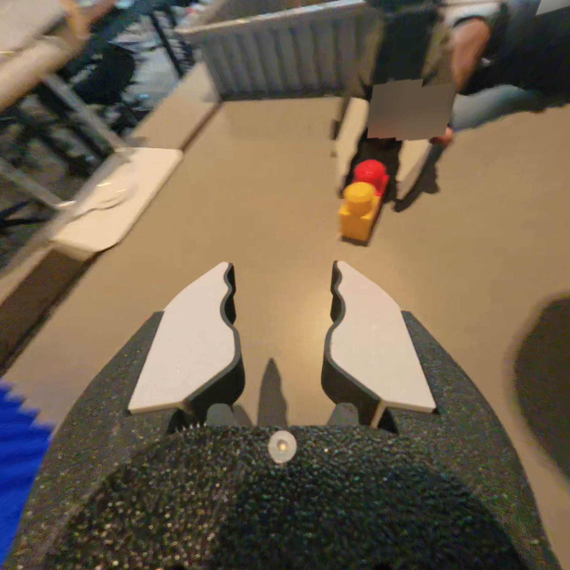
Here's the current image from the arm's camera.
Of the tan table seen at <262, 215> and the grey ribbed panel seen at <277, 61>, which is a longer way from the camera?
The grey ribbed panel is the farther one.
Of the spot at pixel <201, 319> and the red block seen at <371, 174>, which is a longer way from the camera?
The red block seen at <371, 174> is the farther one.
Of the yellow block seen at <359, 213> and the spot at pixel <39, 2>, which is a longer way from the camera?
The spot at pixel <39, 2> is the farther one.
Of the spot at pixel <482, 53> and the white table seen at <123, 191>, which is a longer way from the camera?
The white table seen at <123, 191> is the farther one.
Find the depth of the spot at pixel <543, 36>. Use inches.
Approximately 10.0 in.
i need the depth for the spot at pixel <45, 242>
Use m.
I'd estimate 0.403 m.
